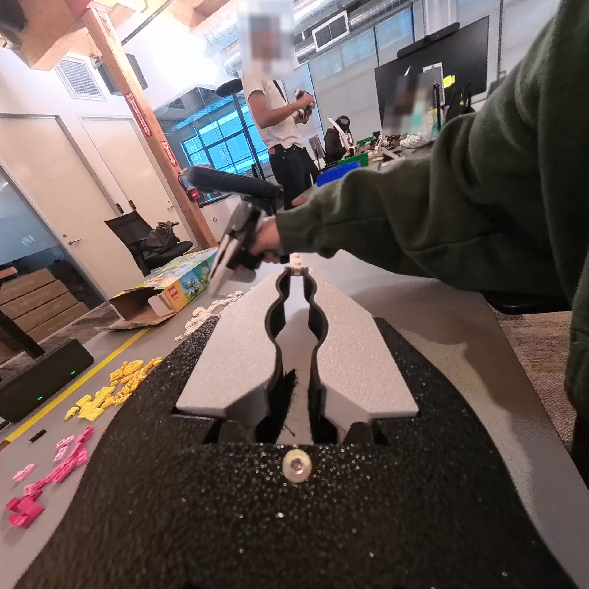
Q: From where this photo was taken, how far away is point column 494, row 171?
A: Approx. 20.1 cm
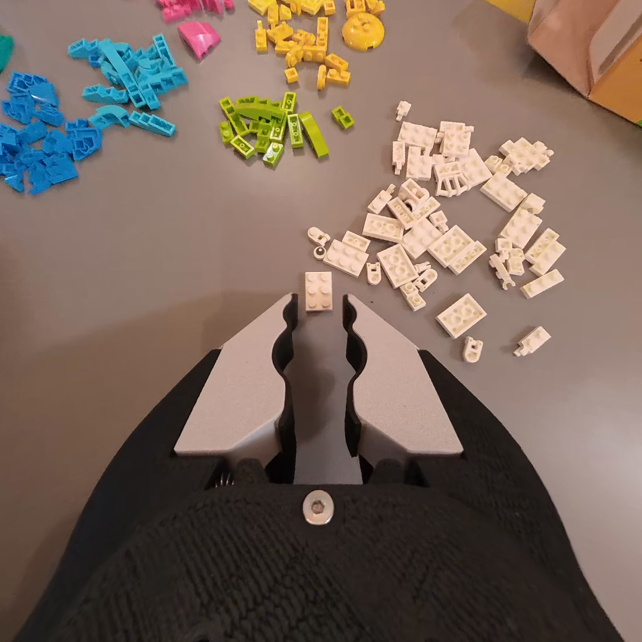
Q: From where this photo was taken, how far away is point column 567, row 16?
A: Approx. 19.0 cm
